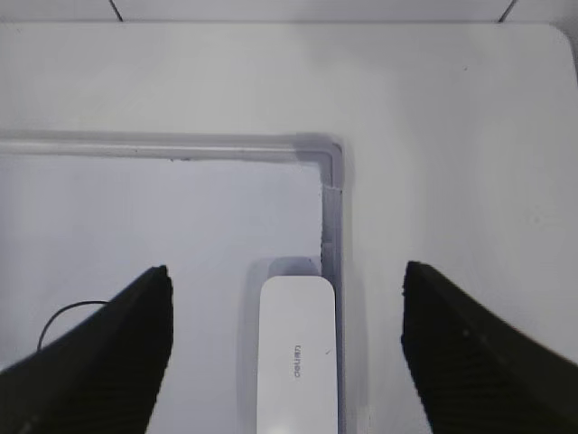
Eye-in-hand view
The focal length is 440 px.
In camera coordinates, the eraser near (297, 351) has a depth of 38 cm.
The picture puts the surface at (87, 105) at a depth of 45 cm.
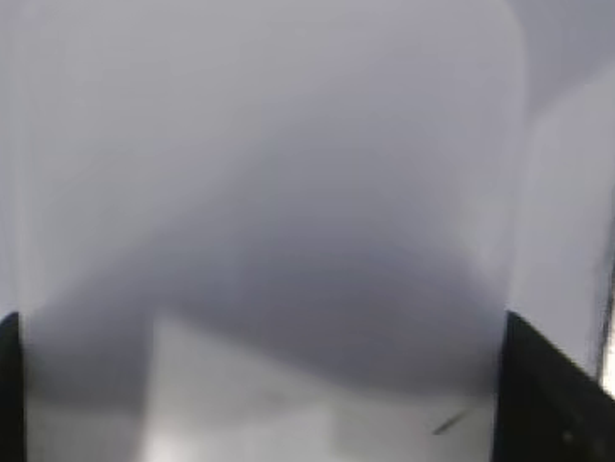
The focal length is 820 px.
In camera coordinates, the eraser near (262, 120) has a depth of 11 cm.
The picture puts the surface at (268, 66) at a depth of 10 cm.
